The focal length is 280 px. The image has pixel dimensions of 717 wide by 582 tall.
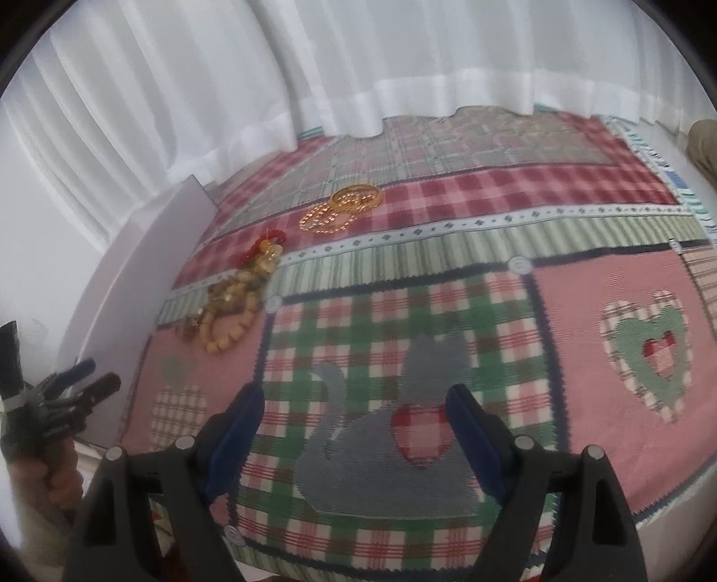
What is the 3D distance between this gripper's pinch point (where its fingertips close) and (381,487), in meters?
0.089

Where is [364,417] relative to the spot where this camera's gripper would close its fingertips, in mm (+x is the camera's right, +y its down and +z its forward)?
(7, 43, 61)

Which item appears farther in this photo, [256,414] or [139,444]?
[139,444]

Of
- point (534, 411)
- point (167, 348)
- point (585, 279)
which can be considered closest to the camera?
point (534, 411)

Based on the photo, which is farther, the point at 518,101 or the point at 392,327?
the point at 518,101

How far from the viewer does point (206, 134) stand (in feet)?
1.553

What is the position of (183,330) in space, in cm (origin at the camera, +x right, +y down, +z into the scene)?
(-22.9, 2.9, 32.0)

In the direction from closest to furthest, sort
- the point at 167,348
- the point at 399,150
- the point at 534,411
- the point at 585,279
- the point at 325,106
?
the point at 534,411 < the point at 585,279 < the point at 167,348 < the point at 399,150 < the point at 325,106

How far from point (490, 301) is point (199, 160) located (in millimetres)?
741

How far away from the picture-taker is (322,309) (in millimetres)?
258

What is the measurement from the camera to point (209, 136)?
48.1 centimetres

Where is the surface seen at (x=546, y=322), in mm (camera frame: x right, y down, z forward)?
(151, 11, 177)

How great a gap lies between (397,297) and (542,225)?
171mm

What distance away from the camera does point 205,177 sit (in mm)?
603

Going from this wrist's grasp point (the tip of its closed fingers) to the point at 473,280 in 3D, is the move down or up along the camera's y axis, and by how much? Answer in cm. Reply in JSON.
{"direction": "up", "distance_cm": 6.1}

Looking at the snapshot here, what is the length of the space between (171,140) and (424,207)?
0.683 meters

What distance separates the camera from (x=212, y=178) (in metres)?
0.560

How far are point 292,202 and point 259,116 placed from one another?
286 millimetres

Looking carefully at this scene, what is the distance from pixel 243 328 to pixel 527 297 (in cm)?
27.0

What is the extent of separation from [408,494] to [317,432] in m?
0.083

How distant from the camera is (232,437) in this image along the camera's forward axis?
0.253 feet

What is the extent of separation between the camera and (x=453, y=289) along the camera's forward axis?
22.2 centimetres

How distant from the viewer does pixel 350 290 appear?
25.9cm

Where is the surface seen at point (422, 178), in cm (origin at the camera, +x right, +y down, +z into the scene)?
(8.9, -16.8, 32.1)

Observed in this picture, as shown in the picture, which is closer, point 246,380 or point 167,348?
point 246,380

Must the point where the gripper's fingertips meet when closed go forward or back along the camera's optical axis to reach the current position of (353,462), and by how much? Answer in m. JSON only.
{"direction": "forward", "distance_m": 0.043}

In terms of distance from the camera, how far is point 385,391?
0.197 m
